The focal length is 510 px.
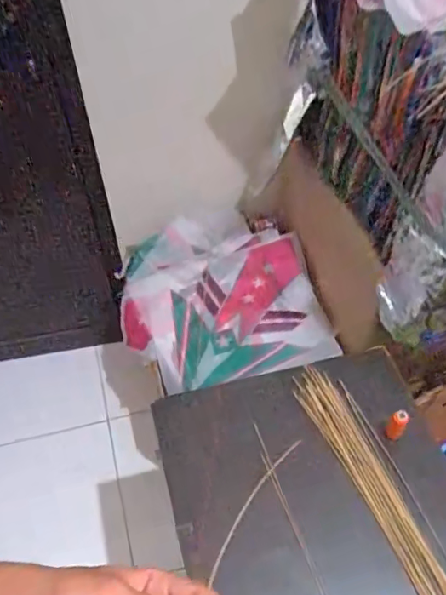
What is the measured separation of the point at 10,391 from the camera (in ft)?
5.444

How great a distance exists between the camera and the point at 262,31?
1.090 m

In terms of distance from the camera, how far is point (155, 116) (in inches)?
54.66

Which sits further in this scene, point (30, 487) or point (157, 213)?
point (157, 213)

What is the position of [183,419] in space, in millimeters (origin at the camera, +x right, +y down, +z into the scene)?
(-63, 197, 784)

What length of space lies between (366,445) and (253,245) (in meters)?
0.716

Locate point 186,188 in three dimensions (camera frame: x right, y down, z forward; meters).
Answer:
(-0.110, -0.319, 1.633)

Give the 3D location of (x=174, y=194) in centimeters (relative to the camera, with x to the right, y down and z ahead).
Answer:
(-15.1, -30.9, 167.7)

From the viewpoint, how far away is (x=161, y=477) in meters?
1.462

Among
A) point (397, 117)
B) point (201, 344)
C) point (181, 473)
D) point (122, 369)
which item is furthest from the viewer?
point (122, 369)

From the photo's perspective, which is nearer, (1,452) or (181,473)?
(181,473)

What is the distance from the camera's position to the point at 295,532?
615 millimetres

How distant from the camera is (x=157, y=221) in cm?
181.1

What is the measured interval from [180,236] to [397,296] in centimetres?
61.4

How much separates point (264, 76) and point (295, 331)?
0.558 m

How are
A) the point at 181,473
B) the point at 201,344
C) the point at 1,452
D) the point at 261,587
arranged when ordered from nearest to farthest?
the point at 261,587, the point at 181,473, the point at 201,344, the point at 1,452

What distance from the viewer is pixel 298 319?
47.12 inches

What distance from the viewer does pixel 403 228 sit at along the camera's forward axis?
86.3 centimetres

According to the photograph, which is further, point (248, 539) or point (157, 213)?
point (157, 213)

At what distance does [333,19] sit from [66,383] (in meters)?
1.252

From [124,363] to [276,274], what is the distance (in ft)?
2.262

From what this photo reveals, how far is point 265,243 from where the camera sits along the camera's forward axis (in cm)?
132.7

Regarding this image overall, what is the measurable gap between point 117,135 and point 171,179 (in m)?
0.211
